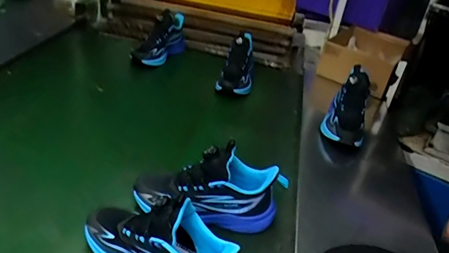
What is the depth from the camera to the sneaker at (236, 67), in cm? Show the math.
Edges: (243, 31), (233, 93)
Physical size across the view ≈ 18.7 cm
Size in the image = √((243 − 233)² + (93 − 31)²) = 63 px
Focal length ≈ 390 px
Distance = focal length × physical size / size in the image = 390 × 18.7 / 63 = 115.8 cm
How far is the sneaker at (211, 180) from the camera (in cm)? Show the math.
Edges: (135, 181), (276, 212)
Physical size across the view ≈ 24.4 cm
Size in the image = √((276 − 135)² + (212 − 181)²) = 144 px
Distance = focal length × physical size / size in the image = 390 × 24.4 / 144 = 66.1 cm
